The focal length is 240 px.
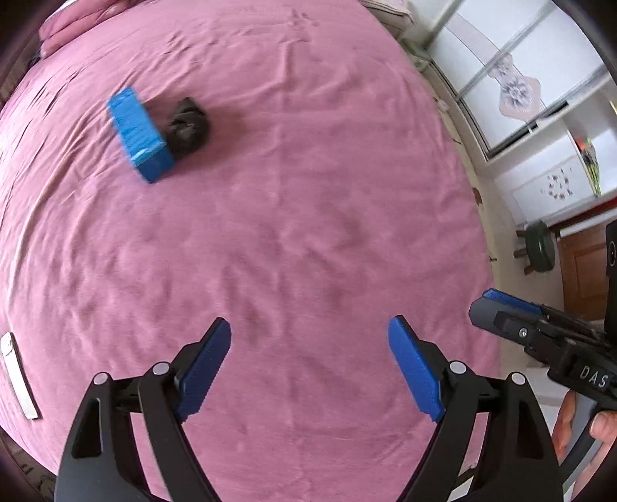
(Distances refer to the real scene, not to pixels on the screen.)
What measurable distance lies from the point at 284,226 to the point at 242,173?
3.26 inches

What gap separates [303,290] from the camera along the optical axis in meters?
0.245

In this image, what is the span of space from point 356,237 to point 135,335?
0.908 ft

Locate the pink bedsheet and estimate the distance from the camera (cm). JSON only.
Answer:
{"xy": [292, 216], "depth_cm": 26.2}

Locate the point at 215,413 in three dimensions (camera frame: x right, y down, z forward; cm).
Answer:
(-9.9, 16.3, 19.7)

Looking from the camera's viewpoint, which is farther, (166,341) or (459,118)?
(459,118)

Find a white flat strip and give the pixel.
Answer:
(17, 377)

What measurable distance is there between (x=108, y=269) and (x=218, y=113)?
0.249m

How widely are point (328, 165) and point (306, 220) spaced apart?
0.276 feet

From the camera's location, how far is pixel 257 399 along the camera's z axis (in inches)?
8.26

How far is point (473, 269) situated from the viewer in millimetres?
315

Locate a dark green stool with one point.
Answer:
(540,247)

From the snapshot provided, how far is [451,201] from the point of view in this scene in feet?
1.087

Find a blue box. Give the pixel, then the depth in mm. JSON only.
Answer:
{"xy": [138, 133], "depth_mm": 199}

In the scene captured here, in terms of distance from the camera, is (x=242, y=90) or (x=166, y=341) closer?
(x=166, y=341)

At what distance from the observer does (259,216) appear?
0.254 metres

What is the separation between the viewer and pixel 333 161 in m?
0.289

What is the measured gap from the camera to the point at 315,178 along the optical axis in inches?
10.93

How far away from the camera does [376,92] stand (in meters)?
0.346

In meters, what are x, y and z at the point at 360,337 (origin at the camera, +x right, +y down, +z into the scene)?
(0.056, 0.086, 0.247)

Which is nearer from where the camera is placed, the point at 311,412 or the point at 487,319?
the point at 487,319
